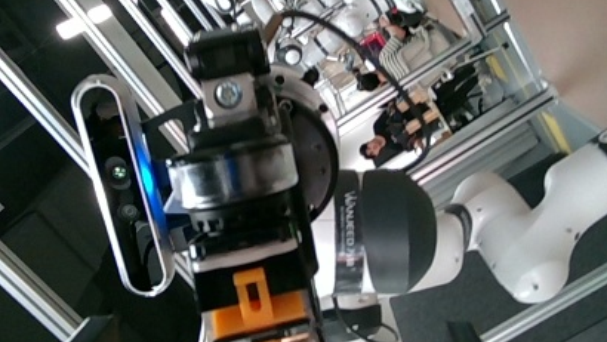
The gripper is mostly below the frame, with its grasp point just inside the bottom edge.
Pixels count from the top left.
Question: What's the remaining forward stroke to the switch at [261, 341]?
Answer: 0.019 meters.

